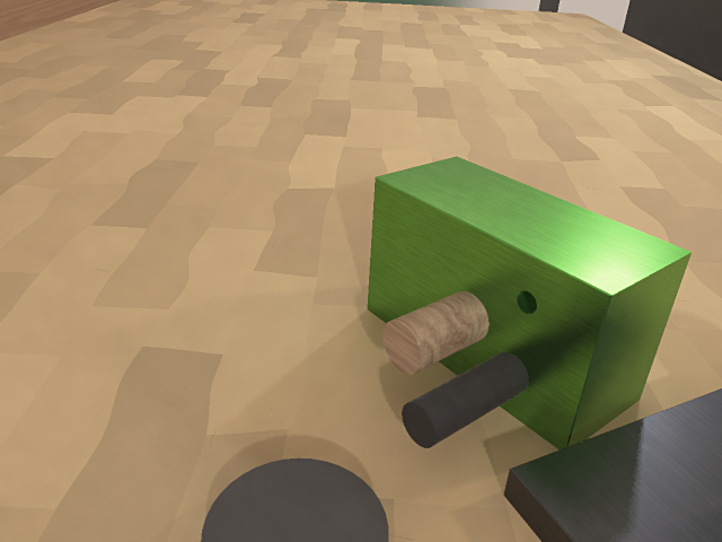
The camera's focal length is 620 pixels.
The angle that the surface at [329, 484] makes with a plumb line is 90 deg.
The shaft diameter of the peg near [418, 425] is 0.7 inches.
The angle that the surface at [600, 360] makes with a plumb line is 0 deg.
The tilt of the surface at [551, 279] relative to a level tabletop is 90 deg.
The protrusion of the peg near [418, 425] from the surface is 1.9 inches.
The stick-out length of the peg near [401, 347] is 1.4 inches.
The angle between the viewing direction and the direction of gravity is 60 deg.
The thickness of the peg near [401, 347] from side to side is 0.8 inches.
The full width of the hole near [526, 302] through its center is 0.3 inches.
